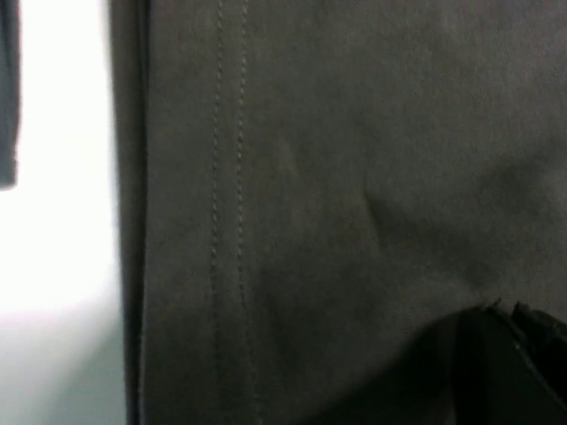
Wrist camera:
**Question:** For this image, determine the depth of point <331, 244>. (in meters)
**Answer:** 0.137 m.

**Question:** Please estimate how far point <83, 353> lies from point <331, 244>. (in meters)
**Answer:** 0.067 m.

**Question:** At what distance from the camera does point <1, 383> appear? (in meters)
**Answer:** 0.129 m.

